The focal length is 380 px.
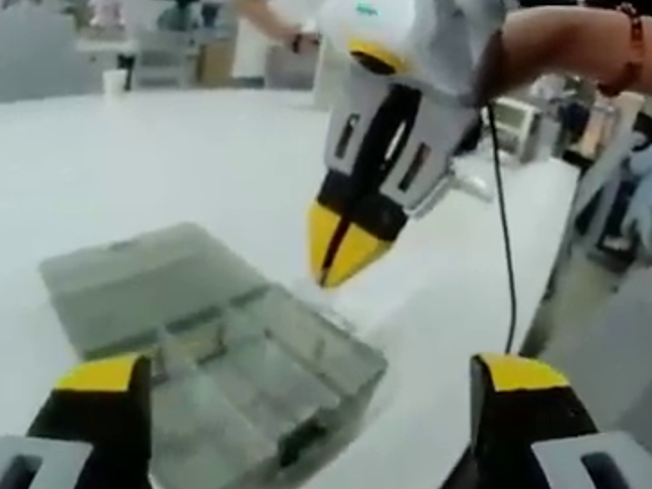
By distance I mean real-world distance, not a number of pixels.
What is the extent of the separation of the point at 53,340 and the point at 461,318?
15.29 inches

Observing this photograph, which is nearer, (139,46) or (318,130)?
(318,130)

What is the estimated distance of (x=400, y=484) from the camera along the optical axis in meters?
0.22

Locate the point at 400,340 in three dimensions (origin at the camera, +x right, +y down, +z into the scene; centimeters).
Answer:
(6.9, 9.0, 34.8)

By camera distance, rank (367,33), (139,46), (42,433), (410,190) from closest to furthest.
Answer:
(42,433) → (367,33) → (410,190) → (139,46)

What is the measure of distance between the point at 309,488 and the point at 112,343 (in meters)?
0.15

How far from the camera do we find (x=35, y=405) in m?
0.19

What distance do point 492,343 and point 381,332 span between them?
0.12 metres

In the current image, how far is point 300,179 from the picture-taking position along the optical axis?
2.097 ft

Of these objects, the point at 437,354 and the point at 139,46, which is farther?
the point at 139,46

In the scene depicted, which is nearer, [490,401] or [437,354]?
[490,401]

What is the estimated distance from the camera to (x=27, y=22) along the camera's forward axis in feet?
2.54

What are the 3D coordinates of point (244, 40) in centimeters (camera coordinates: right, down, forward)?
(-34.8, -87.4, 146.6)

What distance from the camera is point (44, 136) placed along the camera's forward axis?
58.4 centimetres

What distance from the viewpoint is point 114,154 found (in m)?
0.58

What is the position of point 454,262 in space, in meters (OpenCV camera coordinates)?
(0.171, 0.027, 0.494)

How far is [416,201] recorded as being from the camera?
196 millimetres

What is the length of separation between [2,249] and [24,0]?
2.27 meters

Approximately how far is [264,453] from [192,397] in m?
0.09

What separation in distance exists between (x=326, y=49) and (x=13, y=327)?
3.781 ft

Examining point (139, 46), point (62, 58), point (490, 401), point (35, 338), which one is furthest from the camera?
point (139, 46)

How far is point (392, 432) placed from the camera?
0.842 feet

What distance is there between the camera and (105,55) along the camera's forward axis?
2.29 m
